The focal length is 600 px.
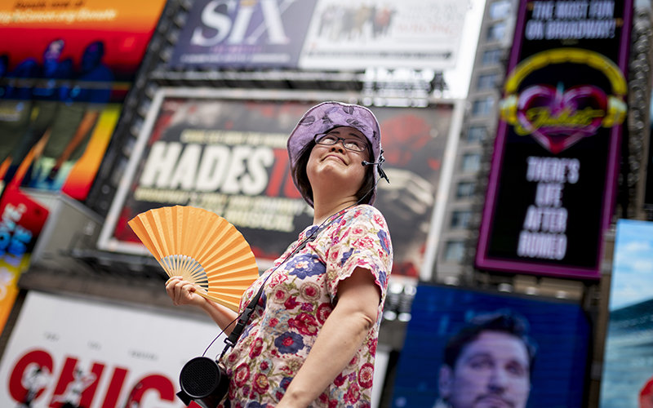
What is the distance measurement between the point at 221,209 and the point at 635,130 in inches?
383

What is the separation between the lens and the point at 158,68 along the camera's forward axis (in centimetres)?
1878

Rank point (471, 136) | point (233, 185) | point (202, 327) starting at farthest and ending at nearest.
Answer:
1. point (471, 136)
2. point (233, 185)
3. point (202, 327)

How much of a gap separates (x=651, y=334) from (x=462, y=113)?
23.8 ft

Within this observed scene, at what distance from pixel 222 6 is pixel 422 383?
13.1 m

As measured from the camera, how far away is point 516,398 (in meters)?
9.45

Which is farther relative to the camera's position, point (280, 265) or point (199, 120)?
point (199, 120)

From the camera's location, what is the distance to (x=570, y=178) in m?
11.2

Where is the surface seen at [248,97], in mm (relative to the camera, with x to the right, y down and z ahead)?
(-2170, -2965, 16656)

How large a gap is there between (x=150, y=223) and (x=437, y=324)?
29.3 feet

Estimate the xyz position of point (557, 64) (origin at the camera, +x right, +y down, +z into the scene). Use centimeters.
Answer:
(483, -293, 1253)

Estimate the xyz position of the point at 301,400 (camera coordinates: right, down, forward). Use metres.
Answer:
(-0.06, 0.46, 1.41)

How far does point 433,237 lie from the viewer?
13.0 m

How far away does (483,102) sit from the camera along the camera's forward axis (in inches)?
1780

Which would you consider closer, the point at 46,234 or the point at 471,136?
the point at 46,234

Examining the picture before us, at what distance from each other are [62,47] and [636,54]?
16147 millimetres

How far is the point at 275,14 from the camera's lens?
17.2m

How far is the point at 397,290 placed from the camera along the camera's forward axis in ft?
41.0

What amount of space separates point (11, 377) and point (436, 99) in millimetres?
11555

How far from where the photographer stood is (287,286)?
162 cm

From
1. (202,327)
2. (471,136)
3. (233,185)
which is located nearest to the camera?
(202,327)

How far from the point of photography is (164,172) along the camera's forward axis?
15.9 meters

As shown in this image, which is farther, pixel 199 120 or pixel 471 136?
pixel 471 136
